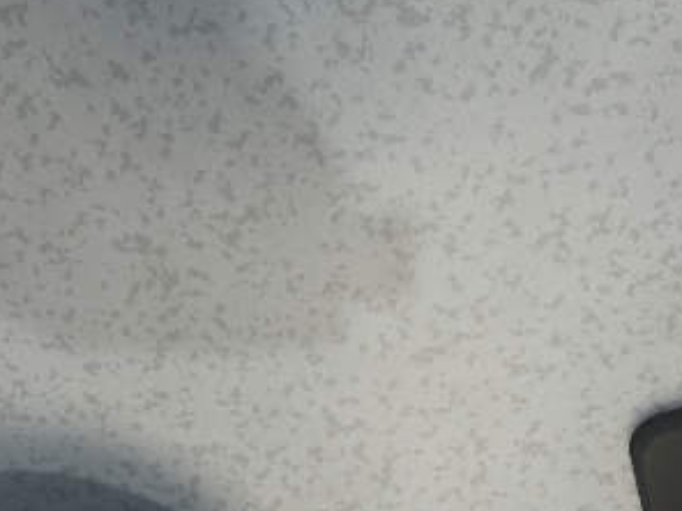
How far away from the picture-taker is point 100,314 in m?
0.234

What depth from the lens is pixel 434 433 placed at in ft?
0.798

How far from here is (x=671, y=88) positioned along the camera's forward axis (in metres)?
0.209

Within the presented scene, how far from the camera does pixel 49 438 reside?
0.248m
